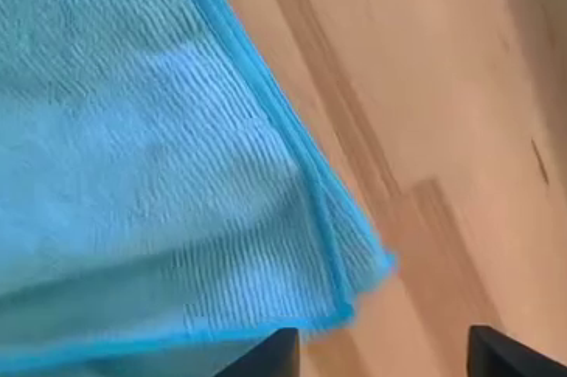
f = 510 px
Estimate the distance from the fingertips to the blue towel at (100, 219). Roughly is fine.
approx 0.10 m
